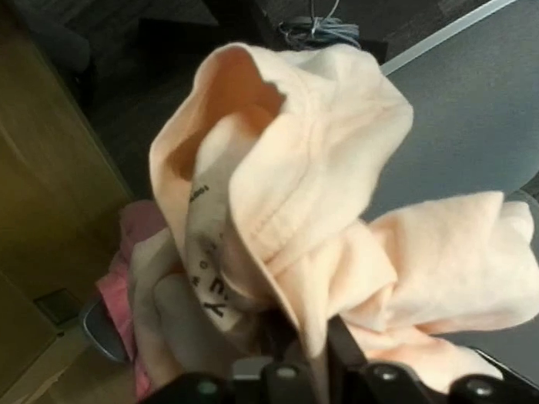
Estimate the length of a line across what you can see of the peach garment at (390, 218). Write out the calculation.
True span ~ 11.3 cm
Edges: (163, 215), (531, 220)
Span in pixels = sqrt((531 - 163)**2 + (220 - 215)**2) = 368 px
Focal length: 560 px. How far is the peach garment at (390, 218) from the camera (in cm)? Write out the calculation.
Distance = focal length * true span / span in pixels = 560 * 11.3 / 368 = 17.2 cm
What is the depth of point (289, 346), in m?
0.145
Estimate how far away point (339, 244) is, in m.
0.162
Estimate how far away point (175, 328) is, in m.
0.171
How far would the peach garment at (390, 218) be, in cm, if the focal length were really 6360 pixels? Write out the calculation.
Distance = focal length * true span / span in pixels = 6360 * 11.3 / 368 = 195.3 cm
